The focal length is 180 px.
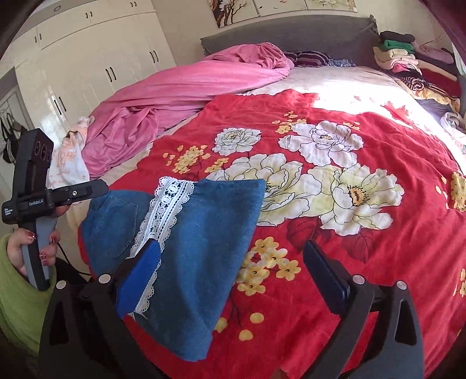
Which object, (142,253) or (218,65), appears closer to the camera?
(142,253)

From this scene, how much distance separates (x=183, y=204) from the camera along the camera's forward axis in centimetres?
24.0

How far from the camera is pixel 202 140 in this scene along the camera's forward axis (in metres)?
0.422

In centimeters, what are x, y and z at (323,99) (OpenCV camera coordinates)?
(29.3, -29.4, 46.3)

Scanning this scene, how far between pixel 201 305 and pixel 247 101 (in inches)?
25.30

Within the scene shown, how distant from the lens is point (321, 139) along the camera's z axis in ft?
1.002

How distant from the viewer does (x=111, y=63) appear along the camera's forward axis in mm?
1475

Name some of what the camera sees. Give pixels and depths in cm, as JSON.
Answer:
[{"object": "crumpled pink blanket", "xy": [180, 87], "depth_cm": 65.3}, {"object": "pants", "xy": [203, 228], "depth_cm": 21.0}]

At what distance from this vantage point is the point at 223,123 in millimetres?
502

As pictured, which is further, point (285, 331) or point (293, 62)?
point (293, 62)

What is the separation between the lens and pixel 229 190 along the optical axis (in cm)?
23.5

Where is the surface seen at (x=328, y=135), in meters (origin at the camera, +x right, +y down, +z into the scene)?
(0.195, -0.112, 0.311)

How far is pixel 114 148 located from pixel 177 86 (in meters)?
0.374

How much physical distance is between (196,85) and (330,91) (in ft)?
1.811

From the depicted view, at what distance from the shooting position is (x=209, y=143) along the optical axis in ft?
1.337

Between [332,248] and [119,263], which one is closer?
[332,248]

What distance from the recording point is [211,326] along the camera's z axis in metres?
0.139

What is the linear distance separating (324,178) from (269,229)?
120 millimetres
